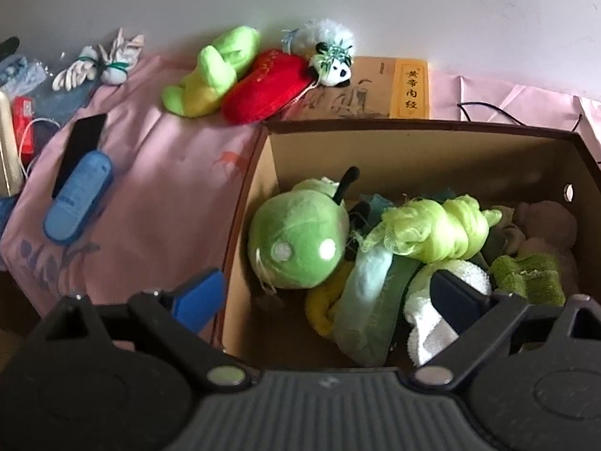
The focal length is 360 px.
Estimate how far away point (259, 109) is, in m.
0.484
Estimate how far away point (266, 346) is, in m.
0.272
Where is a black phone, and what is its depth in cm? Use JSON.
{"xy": [86, 131], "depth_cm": 49.4}
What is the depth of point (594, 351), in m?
0.057
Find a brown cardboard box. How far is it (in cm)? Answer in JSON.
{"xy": [496, 163], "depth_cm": 34.4}
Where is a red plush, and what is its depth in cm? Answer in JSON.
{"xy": [276, 79], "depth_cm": 48.9}
